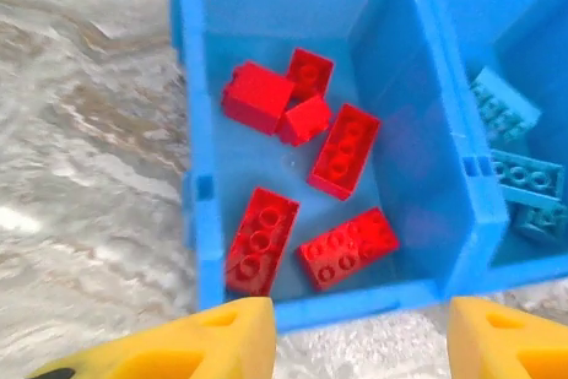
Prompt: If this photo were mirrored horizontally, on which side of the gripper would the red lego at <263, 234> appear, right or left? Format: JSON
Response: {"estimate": "right"}

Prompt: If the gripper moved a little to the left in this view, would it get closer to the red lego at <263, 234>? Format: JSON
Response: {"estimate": "yes"}

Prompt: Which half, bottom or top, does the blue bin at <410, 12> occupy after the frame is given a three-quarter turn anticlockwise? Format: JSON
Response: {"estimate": "bottom"}

